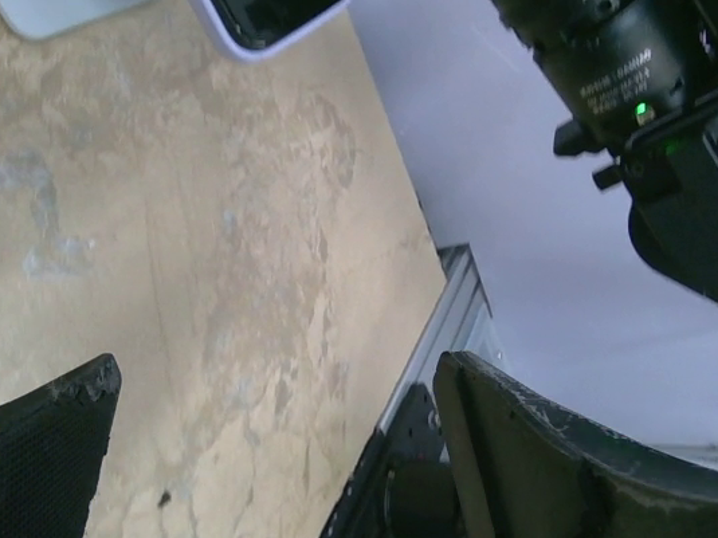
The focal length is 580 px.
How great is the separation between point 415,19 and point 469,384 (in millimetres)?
473

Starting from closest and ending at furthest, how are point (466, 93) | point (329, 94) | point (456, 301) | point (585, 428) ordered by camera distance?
1. point (585, 428)
2. point (329, 94)
3. point (466, 93)
4. point (456, 301)

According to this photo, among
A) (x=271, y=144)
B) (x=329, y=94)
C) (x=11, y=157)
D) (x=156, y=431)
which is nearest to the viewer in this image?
(x=11, y=157)

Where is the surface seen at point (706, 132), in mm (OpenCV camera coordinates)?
(134, -53, 231)

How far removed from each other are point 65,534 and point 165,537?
0.608ft

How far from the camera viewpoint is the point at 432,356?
54.9cm

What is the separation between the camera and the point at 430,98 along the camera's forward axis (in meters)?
0.569

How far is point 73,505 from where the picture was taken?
0.375 feet

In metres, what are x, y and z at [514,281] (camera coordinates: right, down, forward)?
(0.170, 0.013, 0.649)

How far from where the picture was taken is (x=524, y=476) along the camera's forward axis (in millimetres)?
101

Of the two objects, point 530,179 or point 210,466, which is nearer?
point 210,466

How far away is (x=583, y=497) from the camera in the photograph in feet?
0.263

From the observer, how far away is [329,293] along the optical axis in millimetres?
422

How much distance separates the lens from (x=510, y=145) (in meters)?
0.566

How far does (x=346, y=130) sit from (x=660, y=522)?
433mm

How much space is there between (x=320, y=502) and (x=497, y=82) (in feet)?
1.287

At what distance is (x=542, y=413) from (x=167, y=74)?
0.920ft

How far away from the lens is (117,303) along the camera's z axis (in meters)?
0.267

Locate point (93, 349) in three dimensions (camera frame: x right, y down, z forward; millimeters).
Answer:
(-121, 36, 253)

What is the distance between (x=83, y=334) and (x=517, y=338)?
53.7 cm

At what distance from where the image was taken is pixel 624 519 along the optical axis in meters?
0.070

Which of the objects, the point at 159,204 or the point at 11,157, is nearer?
the point at 11,157

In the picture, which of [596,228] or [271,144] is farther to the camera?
[596,228]
